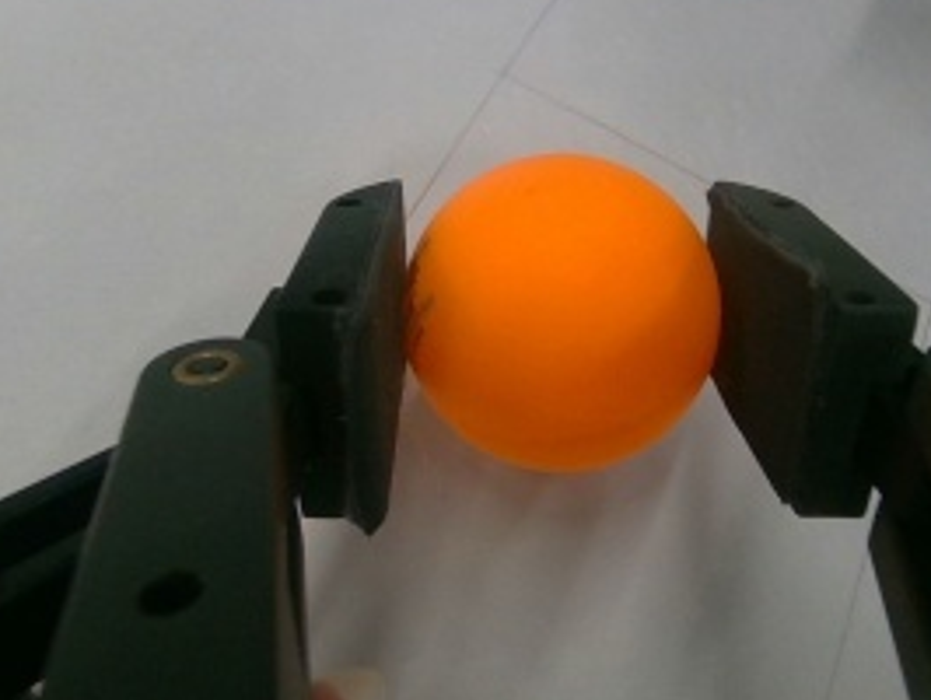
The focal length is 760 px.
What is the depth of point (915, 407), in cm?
6.8
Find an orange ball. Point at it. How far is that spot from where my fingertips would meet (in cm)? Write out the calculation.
Where the fingertips would meet: at (540, 278), depth ≈ 10.8 cm
Orange ball: at (561, 313), depth ≈ 7.4 cm
Forward = object depth - fingertip depth = 7.4 - 10.8 = -3.4 cm
Right of the fingertips ≈ 0.1 cm
Down from the fingertips ≈ 0.5 cm
Total distance = √(forward² + right² + down²) = √((-3.4)² + 0.1² + 0.5²) = 3.4 cm
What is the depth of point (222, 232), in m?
0.124
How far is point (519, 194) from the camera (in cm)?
8.0
